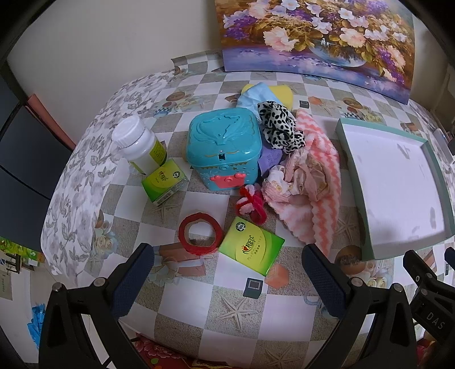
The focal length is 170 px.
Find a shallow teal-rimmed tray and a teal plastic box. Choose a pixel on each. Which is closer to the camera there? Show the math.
Shallow teal-rimmed tray: pixel (349, 158), depth ≈ 20.8 cm
Teal plastic box: pixel (223, 144), depth ≈ 17.1 cm
Depths: 17.1 < 20.8
Closer: teal plastic box
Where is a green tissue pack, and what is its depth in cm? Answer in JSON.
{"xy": [251, 245], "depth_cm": 18.6}
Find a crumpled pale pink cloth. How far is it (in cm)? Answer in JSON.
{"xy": [298, 176], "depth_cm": 20.3}
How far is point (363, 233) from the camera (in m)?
0.173
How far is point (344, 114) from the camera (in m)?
0.270
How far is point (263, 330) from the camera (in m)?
0.159
